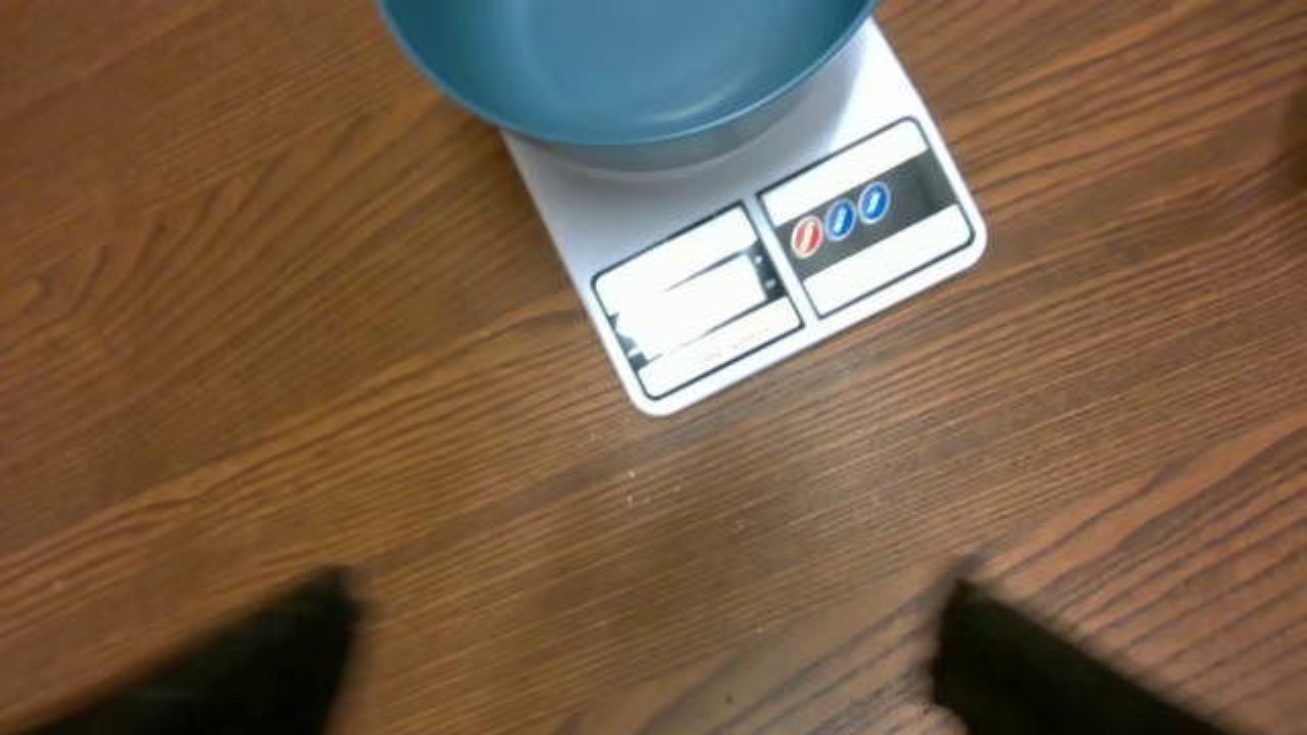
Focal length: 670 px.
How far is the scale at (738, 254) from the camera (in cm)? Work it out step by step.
True span ≈ 15.2 cm
Edges: (575, 282), (928, 112)
Span in pixels = √((928 − 575)² + (282 − 112)²) = 392 px
Depth = focal length × true span / span in pixels = 670 × 15.2 / 392 = 26.0 cm
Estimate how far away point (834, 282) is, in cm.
25.6
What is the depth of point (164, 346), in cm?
30.8
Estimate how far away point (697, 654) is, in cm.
26.5
